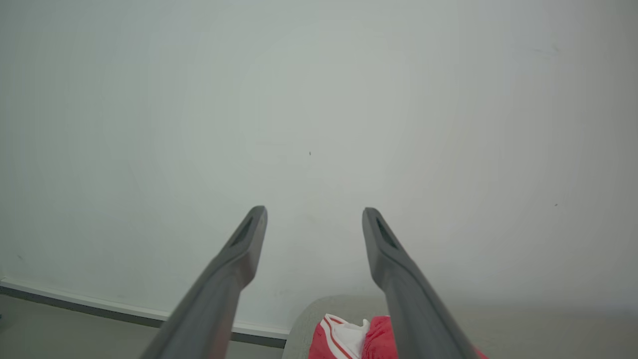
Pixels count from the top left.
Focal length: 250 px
> What's the depth of the point at <188, 97> in this frame?
17.3 in
> Say the depth of the point at <538, 211>.
16.4 in
> From the camera, how far is the point at <535, 222>?
16.6 in
> What is the Euclidean distance between the point at <538, 211> and the point at <427, 269>?
8.6 in
> What distance separates the point at <417, 215> from the camera?
17.3 in
> quick q: the point at <244, 96> under 8 in from the cam? Write 1 for yes and 0 for no.
0
